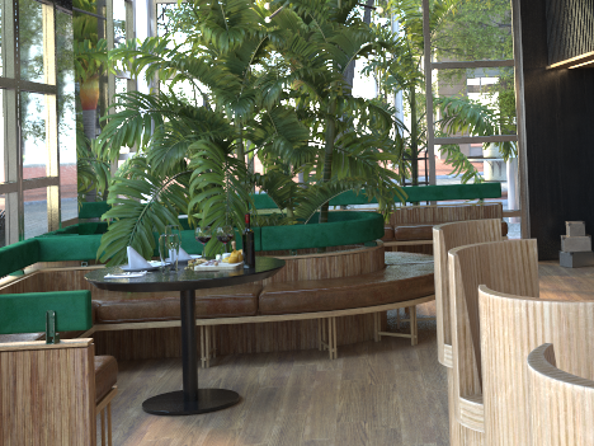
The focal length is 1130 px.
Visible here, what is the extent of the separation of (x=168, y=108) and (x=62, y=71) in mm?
828

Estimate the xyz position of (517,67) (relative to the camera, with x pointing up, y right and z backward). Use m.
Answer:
(1.65, 2.36, -11.88)

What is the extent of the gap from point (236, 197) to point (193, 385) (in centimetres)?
167

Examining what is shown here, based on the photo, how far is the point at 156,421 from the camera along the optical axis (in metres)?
6.25

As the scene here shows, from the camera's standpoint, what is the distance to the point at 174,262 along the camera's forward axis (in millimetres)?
6265

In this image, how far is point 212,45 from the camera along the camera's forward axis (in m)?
8.69

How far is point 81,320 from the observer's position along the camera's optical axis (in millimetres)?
5061

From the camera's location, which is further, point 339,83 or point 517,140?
point 517,140

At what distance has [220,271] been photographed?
6283 millimetres

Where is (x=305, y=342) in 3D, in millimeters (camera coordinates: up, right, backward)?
(-802, 71, -7928)

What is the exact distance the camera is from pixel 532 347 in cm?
238

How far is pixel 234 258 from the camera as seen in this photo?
21.1ft

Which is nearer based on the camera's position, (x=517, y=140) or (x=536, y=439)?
(x=536, y=439)

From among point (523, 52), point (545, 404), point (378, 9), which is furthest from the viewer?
point (523, 52)

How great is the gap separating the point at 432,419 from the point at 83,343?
1.85 metres

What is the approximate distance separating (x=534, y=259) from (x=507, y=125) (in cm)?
865

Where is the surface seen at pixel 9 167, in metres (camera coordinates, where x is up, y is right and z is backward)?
(0.40, -1.93, -7.97)

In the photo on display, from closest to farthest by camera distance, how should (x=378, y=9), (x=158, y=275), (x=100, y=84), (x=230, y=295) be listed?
(x=158, y=275), (x=230, y=295), (x=100, y=84), (x=378, y=9)

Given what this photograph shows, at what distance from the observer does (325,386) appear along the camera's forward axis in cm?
676

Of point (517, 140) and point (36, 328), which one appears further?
point (517, 140)

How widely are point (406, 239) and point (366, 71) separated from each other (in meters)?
1.90

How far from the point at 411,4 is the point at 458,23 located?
55cm

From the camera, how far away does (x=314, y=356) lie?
7661 mm
